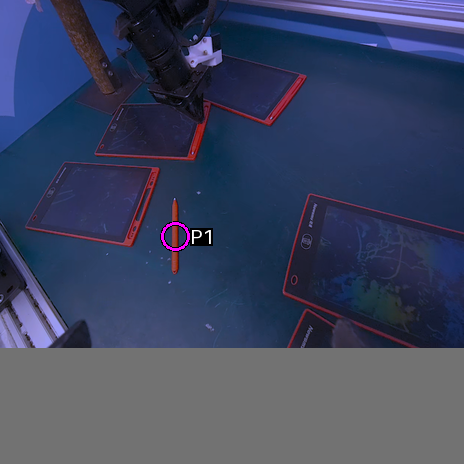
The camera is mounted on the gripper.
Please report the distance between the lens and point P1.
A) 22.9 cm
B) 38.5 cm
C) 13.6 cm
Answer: B)
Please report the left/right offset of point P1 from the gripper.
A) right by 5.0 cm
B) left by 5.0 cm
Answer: B)
